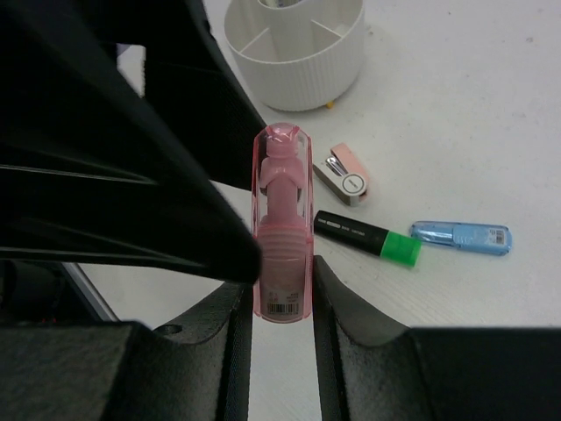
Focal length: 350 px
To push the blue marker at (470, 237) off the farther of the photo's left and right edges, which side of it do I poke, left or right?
right
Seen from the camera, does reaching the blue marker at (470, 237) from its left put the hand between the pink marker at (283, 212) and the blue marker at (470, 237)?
yes
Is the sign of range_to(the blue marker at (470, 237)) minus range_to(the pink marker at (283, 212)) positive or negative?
positive
